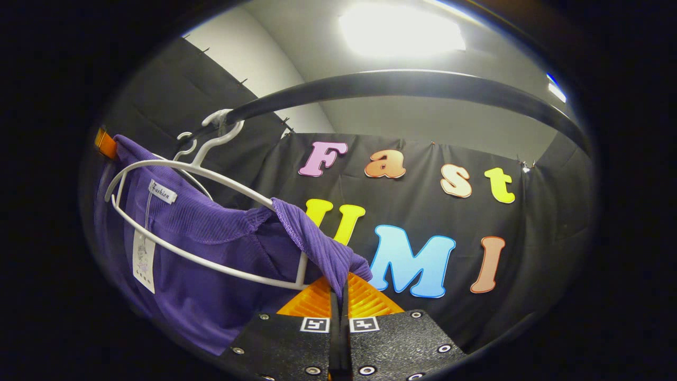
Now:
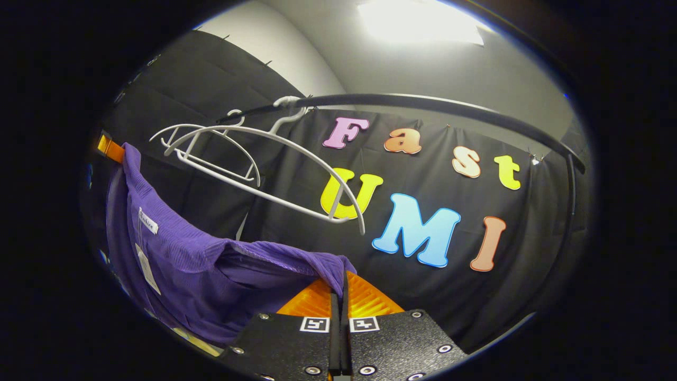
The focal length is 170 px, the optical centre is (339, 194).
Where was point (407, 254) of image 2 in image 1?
[398, 289]
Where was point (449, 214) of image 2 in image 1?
[443, 241]
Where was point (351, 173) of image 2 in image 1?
[329, 205]
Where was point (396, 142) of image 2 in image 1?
[378, 166]
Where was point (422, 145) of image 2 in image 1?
[406, 167]
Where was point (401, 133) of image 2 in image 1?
[383, 155]
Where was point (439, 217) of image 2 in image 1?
[432, 246]
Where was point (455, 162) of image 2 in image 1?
[444, 183]
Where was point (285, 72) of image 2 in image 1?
[261, 92]
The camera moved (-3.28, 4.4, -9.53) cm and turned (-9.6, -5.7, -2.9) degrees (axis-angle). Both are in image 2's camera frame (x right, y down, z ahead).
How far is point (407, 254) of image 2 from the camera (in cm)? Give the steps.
In image 1: (398, 289)
Lens distortion: too large to triangulate
Depth ≈ 64.7 cm
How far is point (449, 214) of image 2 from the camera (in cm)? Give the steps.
In image 1: (443, 241)
Lens distortion: too large to triangulate
Depth ≈ 65.3 cm
